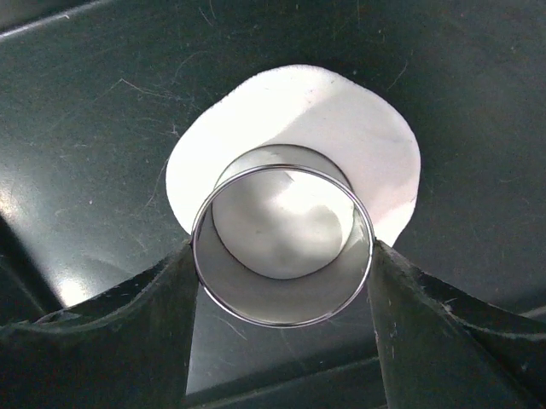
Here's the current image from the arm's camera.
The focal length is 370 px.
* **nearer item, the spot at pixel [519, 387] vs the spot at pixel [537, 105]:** spot at pixel [519, 387]
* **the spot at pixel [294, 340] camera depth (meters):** 0.204
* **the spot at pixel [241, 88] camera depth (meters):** 0.143
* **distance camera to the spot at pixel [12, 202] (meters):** 0.163
